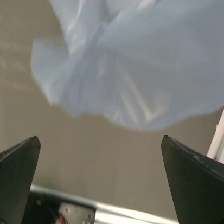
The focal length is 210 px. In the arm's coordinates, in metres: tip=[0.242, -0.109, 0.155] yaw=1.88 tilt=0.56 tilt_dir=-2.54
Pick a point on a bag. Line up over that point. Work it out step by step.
Bag: at (159, 52)
Where the gripper would land: (120, 93)
Error right in the picture ≈ 0.045 m
Error up in the picture ≈ 0.053 m
Picture right, in the arm's axes = (cos(yaw), sin(yaw)) = (cos(1.88), sin(1.88)) = (-0.304, 0.953)
Picture up, in the arm's axes = (-sin(yaw), cos(yaw)) = (-0.953, -0.304)
Move = error right * picture right + error up * picture up = 0.045 * (-0.304, 0.953) + 0.053 * (-0.953, -0.304) = (-0.064, 0.027) m
Target = tip + move = (0.242, -0.109) + (-0.064, 0.027) = (0.178, -0.082) m
Distance to move = sqrt((-0.064)^2 + 0.027^2) = 0.069 m
Lined up before moving (within 0.02 m)? 0.069 >= 0.02, so no
